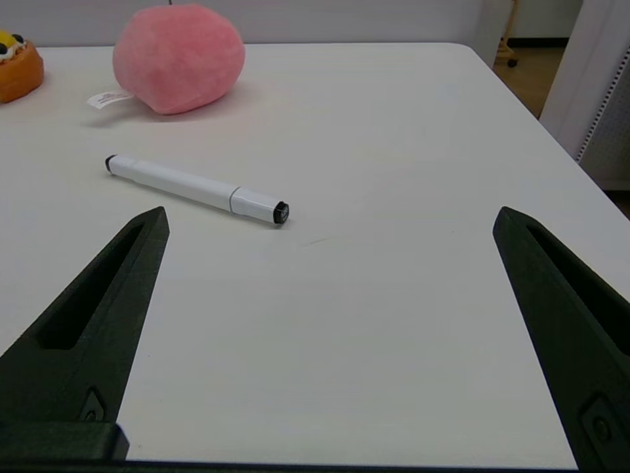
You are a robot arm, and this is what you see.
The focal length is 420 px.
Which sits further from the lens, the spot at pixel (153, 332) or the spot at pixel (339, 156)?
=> Probably the spot at pixel (339, 156).
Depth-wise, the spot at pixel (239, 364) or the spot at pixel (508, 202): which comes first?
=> Going with the spot at pixel (239, 364).
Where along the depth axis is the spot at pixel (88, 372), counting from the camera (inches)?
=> Its depth is about 3.1 in.
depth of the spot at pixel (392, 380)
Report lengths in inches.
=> 9.5 in or so.
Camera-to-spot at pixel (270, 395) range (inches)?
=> About 9.2 in.
